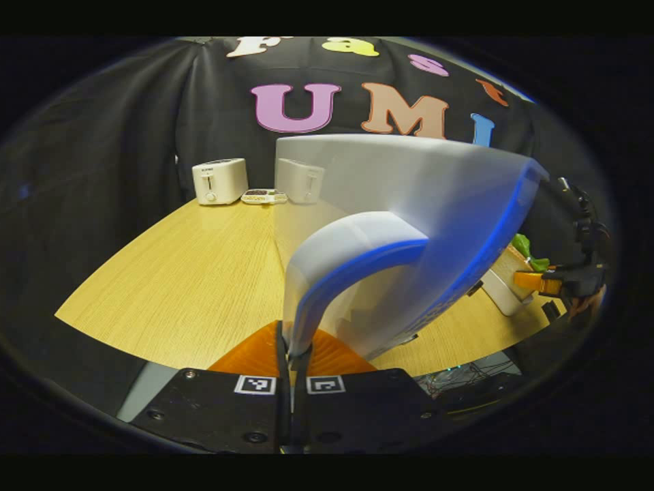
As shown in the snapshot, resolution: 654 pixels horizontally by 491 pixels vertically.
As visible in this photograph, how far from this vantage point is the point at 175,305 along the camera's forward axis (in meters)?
0.228

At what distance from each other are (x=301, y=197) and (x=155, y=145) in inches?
28.57

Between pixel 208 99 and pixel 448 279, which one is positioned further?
pixel 208 99

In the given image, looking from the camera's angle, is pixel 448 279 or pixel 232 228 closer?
pixel 448 279

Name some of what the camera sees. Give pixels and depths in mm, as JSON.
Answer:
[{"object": "microwave door", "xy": [439, 204], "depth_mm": 69}, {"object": "table", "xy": [180, 286], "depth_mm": 262}, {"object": "door handle", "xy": [347, 262], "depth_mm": 71}]

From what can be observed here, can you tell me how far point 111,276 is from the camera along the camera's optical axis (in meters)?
0.232

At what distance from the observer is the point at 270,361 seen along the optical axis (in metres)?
0.088

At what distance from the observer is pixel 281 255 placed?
360 millimetres

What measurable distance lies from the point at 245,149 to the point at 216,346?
73.7 centimetres

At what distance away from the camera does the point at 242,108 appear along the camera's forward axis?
58.4 cm

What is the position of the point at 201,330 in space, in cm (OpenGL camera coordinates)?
(-14.3, -11.5, -20.7)

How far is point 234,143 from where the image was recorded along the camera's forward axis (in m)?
0.658

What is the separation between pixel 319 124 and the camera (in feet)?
2.123

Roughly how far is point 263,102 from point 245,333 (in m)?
0.782

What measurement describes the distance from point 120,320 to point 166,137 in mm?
749

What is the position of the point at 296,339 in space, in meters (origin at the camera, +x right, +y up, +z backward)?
(-0.013, -0.050, -0.093)

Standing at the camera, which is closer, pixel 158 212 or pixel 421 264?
pixel 421 264

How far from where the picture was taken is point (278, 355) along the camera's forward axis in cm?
9.4
